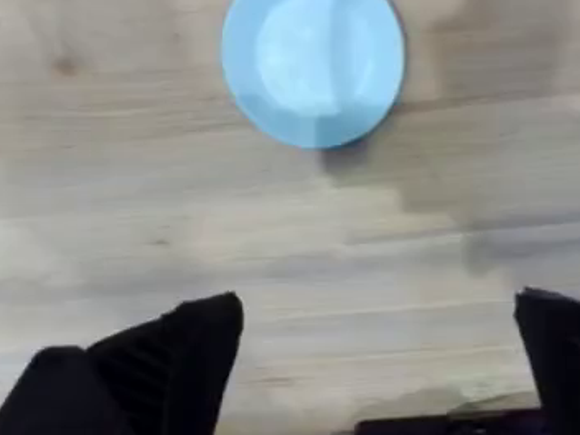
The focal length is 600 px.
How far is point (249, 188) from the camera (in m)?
0.42
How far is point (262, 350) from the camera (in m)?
0.47
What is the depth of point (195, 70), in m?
0.39
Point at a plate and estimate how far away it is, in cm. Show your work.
Pixel: (310, 33)
Edge pixels: (223, 60), (404, 60)
Apparent size = 404 − 223 = 181 px
Actual size ≈ 11.4 cm
Depth = focal length × actual size / apparent size = 600 × 11.4 / 181 = 37.8 cm
